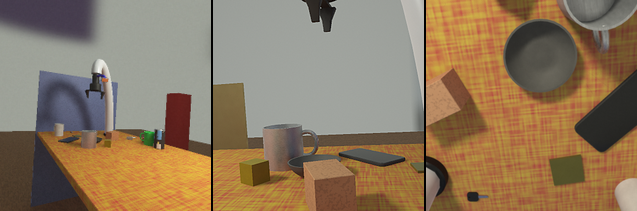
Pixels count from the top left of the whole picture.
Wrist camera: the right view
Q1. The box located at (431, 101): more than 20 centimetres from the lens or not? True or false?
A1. true

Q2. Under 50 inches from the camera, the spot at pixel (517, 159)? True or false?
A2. true

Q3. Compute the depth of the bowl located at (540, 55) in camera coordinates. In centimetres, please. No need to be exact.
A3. Around 39 centimetres.

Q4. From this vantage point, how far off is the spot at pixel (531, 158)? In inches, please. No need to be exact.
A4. I'd say 19 inches.

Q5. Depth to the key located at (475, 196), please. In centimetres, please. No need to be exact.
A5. That's 51 centimetres.

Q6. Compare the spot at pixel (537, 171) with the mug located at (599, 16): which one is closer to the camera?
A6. Pretty sure it's the mug located at (599, 16).

